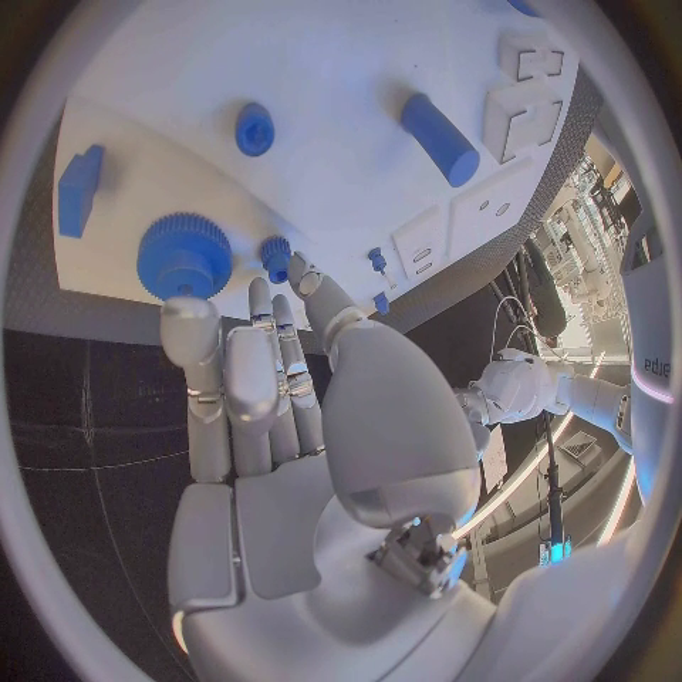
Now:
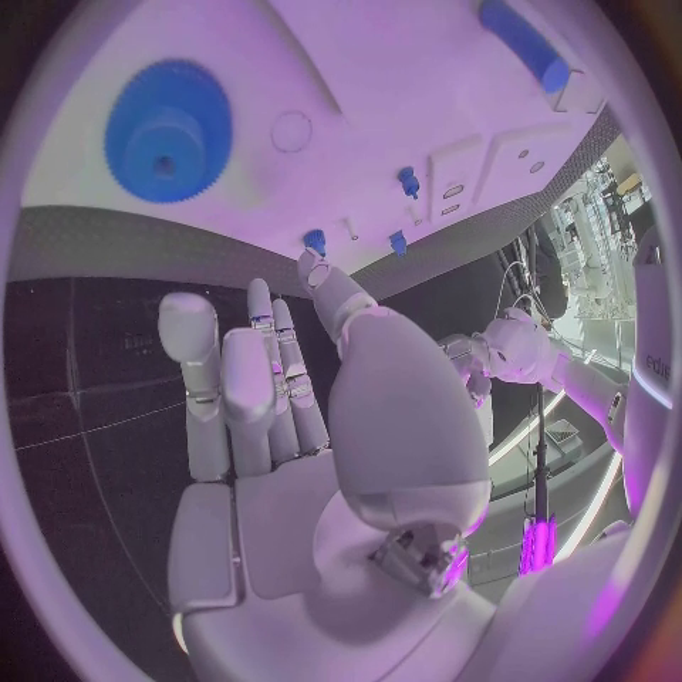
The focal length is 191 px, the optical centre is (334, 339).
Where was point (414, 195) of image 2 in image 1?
[381, 271]
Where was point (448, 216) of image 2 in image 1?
[423, 273]
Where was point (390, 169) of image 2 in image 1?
[359, 253]
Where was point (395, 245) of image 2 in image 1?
[378, 305]
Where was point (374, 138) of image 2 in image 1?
[341, 235]
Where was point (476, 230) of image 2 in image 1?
[457, 276]
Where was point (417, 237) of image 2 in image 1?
[398, 295]
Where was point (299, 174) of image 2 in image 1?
hidden
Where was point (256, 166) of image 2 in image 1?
[250, 270]
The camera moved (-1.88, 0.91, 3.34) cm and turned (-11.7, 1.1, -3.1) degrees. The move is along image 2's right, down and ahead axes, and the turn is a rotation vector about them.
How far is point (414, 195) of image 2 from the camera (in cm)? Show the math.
In image 1: (381, 271)
Lens distortion: too large to triangulate
Depth ≈ 13.4 cm
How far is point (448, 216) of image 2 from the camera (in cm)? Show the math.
In image 1: (423, 273)
Lens distortion: too large to triangulate
Depth ≈ 20.5 cm
